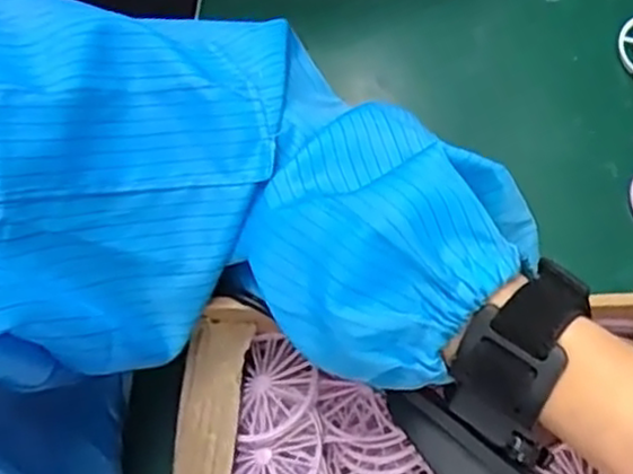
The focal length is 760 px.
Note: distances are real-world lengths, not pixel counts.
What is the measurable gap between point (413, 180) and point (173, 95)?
9.8cm

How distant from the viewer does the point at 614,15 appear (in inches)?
18.32

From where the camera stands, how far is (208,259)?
308 millimetres

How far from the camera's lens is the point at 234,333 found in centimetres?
34.7

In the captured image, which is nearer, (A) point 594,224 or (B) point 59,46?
(B) point 59,46

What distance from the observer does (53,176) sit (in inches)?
10.41

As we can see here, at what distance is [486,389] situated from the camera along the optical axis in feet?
0.91

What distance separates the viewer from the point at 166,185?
0.30 meters

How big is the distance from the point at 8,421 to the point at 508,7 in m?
0.36

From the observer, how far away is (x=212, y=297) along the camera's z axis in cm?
32.7

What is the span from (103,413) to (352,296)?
0.454 feet

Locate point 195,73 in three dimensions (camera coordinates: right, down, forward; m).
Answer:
(-0.046, -0.064, 0.293)

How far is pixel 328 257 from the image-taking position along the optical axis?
0.889ft

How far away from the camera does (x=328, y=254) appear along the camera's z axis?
27.1 cm

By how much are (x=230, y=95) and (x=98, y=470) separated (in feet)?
0.53

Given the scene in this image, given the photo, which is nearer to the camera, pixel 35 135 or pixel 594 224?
pixel 35 135

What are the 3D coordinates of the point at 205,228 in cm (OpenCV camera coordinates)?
(-4.2, -0.5, 30.5)

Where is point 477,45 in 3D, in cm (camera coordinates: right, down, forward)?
(10.5, -12.5, 47.5)

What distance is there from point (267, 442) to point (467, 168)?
14.6 cm

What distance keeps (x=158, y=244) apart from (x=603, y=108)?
11.38 inches
